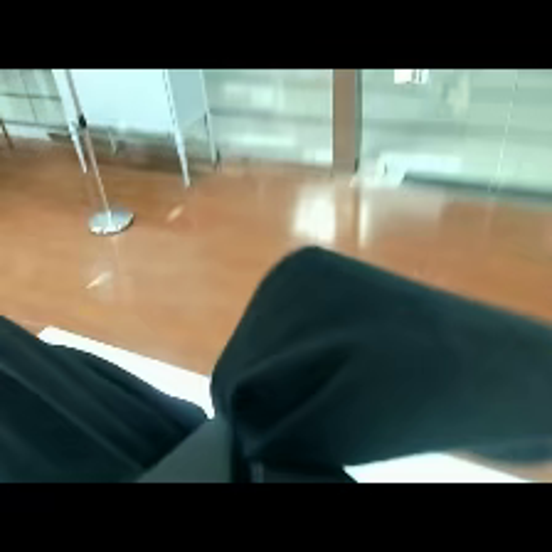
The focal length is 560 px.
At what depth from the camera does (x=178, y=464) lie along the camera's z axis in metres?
0.14
